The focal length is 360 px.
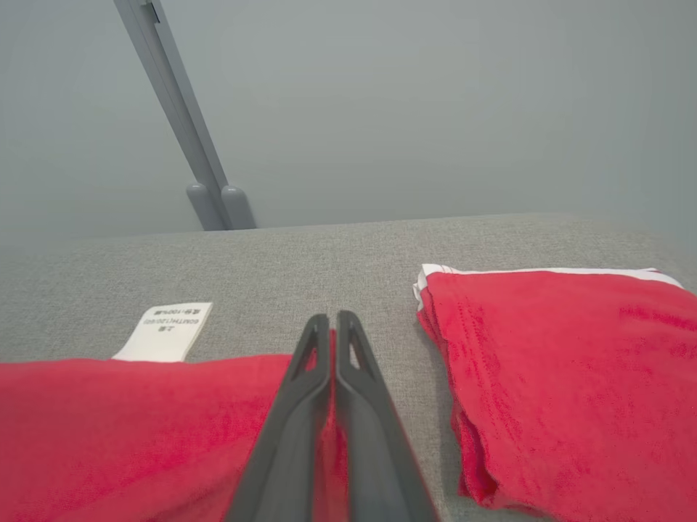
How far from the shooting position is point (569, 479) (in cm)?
11.5

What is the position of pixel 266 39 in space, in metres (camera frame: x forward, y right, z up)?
(0.435, -0.099, 0.262)

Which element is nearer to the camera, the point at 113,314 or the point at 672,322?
the point at 672,322

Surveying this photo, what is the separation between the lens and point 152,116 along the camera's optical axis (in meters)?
0.516

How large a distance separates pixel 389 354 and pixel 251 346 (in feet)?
0.280

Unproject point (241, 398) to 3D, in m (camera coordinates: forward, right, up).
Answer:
(0.181, -0.057, -0.073)

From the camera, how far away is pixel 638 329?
0.568ft

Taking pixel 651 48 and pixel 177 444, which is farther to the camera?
pixel 651 48

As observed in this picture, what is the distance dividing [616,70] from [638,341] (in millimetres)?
410

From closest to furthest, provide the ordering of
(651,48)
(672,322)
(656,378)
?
(656,378), (672,322), (651,48)

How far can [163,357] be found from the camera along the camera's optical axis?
0.694 ft

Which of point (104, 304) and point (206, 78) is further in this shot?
point (206, 78)

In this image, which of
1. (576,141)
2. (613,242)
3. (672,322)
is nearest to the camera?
(672,322)

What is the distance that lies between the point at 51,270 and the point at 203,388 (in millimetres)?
218

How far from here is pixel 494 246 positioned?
284 millimetres

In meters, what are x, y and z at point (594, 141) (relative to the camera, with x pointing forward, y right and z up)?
(0.497, 0.321, 0.157)

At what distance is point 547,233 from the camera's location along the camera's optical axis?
0.294m

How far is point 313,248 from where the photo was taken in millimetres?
293

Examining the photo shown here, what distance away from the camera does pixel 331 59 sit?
448 millimetres

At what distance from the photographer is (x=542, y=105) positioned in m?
0.470

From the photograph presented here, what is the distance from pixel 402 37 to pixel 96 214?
591mm

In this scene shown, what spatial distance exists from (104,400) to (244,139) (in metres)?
0.424

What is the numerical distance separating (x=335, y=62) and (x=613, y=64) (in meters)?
0.320
